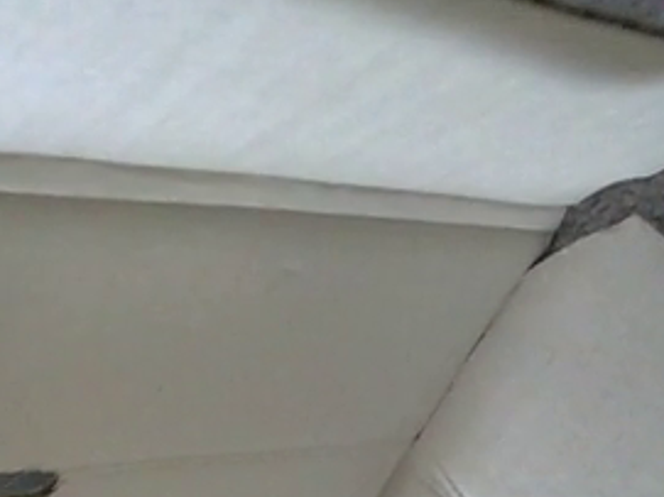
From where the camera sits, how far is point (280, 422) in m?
0.12

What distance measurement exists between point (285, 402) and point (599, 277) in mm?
41

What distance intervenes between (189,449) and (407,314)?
30mm

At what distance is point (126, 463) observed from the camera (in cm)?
11.1

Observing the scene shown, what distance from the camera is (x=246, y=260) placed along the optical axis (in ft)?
0.32

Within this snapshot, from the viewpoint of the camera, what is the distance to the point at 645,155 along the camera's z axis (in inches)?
4.01

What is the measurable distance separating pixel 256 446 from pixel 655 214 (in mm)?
56

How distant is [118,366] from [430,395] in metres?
0.05

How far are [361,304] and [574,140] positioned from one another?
31 millimetres

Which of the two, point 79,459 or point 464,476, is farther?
point 464,476

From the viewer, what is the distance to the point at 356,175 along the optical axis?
95 millimetres

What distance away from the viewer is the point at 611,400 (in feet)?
0.37

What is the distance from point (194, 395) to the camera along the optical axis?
0.357 feet

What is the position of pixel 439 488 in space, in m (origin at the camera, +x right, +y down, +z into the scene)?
(0.015, 0.034, 0.133)

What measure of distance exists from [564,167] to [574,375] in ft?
0.10

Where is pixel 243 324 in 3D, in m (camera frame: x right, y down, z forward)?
(-0.009, 0.008, 0.105)

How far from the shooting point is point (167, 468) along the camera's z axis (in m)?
0.12

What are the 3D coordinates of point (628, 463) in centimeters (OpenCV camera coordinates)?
(3.7, 2.7, 11.3)

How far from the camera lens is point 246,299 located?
10.3 centimetres
